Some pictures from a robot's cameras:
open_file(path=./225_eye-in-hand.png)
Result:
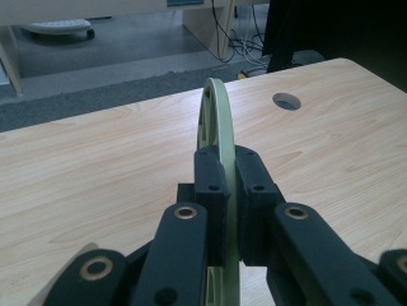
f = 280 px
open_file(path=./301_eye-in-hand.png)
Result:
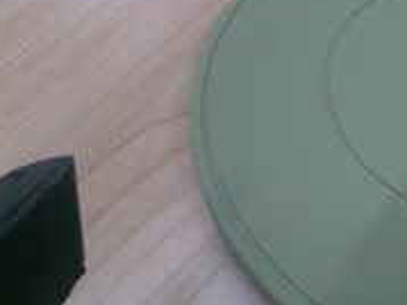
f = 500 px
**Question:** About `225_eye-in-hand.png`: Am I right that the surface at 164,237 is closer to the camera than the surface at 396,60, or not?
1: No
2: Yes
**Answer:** 2: Yes

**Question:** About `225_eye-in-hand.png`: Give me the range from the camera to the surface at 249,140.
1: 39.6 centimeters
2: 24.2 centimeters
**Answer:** 1: 39.6 centimeters

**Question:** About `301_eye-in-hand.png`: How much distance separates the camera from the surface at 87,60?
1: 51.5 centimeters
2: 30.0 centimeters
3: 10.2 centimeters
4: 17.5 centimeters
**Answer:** 4: 17.5 centimeters

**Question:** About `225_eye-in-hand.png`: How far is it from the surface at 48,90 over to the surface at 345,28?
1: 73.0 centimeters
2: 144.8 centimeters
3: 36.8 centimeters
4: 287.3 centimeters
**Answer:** 2: 144.8 centimeters

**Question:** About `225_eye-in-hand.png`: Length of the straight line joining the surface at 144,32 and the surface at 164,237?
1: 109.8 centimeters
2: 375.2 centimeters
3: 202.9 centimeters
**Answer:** 3: 202.9 centimeters

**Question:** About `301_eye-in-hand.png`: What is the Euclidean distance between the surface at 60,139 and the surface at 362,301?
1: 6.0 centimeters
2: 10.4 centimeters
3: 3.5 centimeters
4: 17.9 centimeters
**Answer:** 2: 10.4 centimeters

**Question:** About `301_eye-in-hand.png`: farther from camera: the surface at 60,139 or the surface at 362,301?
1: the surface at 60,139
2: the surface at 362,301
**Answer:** 1: the surface at 60,139

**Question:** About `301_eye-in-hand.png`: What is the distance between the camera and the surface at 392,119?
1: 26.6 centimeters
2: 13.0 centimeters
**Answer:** 2: 13.0 centimeters

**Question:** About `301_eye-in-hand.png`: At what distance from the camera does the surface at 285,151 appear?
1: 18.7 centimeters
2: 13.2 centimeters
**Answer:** 2: 13.2 centimeters

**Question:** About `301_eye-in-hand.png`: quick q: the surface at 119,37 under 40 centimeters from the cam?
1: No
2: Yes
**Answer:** 2: Yes

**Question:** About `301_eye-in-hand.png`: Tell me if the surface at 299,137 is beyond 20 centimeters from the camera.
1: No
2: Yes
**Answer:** 1: No

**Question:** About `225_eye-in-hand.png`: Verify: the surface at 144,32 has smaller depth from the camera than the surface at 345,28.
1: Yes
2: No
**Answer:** 2: No

